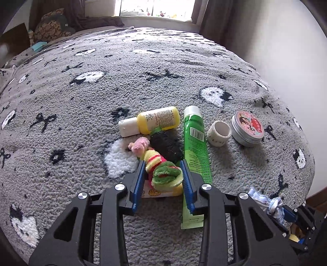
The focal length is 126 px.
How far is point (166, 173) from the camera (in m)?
0.101
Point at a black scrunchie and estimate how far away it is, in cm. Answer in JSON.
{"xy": [166, 145], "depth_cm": 14.4}
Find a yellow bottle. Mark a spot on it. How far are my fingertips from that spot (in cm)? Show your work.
Where the fingertips would meet: at (163, 164), depth ≈ 13.1 cm
Yellow bottle: at (157, 121), depth ≈ 15.9 cm
Ahead = object depth − fingertip depth = 15.9 − 13.1 = 2.8 cm
Right of the fingertips ≈ -0.8 cm
Down from the fingertips ≈ -4.8 cm
Distance = √(ahead² + right² + down²) = √(2.8² + (-0.8)² + (-4.8)²) = 5.6 cm
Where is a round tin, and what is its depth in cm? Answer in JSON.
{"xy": [248, 129], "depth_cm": 17.3}
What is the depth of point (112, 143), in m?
0.158
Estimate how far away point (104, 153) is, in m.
0.147
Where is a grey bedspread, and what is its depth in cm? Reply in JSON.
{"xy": [82, 102], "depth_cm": 19.7}
